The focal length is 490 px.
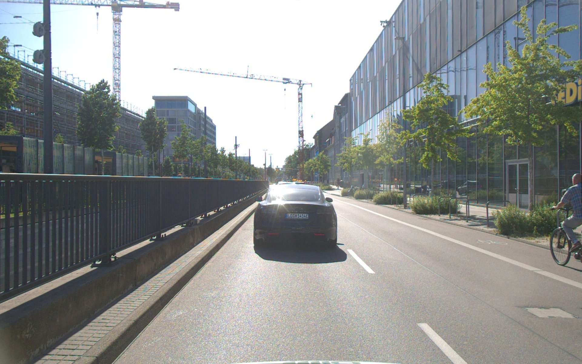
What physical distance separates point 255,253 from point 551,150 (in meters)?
20.4

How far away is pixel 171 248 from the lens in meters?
8.13

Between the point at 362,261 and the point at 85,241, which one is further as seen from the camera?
the point at 362,261

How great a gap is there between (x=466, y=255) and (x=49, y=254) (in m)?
8.73

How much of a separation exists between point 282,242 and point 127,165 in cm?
2458

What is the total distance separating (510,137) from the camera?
16.7m

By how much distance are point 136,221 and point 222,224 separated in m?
7.97

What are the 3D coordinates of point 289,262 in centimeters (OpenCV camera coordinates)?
(-13, 152, 938)

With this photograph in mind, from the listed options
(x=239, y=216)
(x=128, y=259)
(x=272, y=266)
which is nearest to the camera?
(x=128, y=259)

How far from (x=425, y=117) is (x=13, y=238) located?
23319 millimetres

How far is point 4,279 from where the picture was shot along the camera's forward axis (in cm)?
361

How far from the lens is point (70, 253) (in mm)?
4697

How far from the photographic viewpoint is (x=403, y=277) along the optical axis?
26.7 ft

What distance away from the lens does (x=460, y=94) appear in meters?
31.0

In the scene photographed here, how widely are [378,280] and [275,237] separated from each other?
3175mm

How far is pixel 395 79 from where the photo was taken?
4909cm

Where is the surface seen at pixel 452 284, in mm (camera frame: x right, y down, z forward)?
(2406, 1548, 7503)

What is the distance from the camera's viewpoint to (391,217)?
21811 millimetres

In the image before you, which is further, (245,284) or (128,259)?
(245,284)

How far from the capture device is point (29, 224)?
3962 mm

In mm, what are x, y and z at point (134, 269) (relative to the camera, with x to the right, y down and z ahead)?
(-2034, 1085, 6184)

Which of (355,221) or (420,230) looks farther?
(355,221)

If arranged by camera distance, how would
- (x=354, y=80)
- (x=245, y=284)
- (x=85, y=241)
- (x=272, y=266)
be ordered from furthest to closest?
1. (x=354, y=80)
2. (x=272, y=266)
3. (x=245, y=284)
4. (x=85, y=241)
